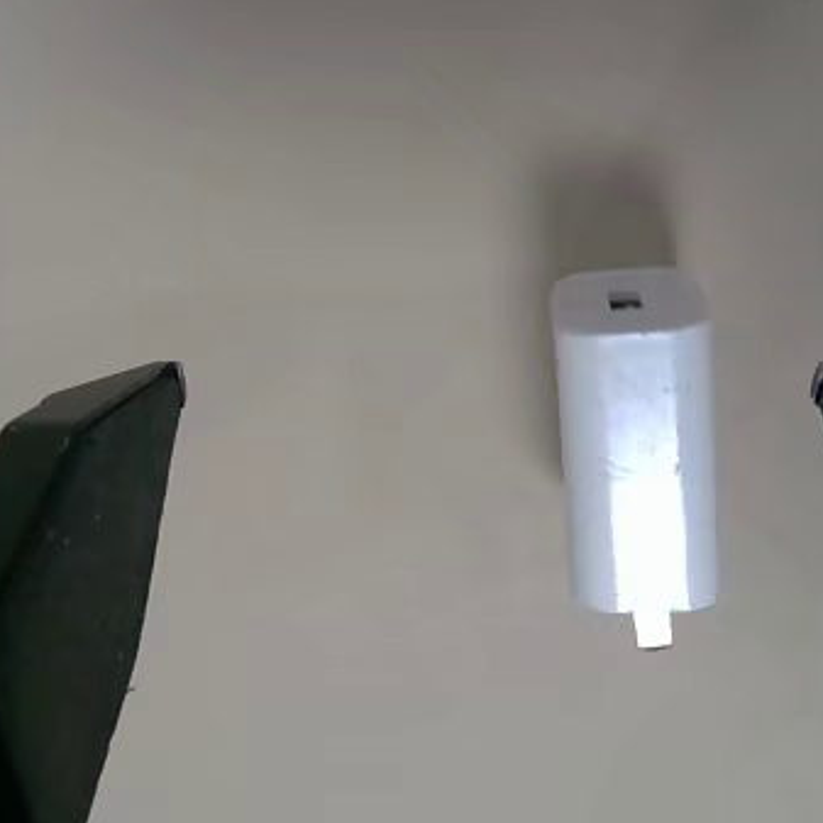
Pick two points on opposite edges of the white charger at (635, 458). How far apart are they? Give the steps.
Real span ≈ 2.2 cm
Endpoints: (562, 464), (713, 452)
Span in the image = √((713 - 562)² + (464 - 452)²) = 151 px
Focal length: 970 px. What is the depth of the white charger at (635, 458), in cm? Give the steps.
Distance from the camera = focal length × real span / span in the image = 970 × 2.2 / 151 = 14.1 cm
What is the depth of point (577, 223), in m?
0.16
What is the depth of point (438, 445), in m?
0.17
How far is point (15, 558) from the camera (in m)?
0.06
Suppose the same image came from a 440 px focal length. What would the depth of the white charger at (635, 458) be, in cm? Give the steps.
Distance from the camera = focal length × real span / span in the image = 440 × 2.2 / 151 = 6.4 cm
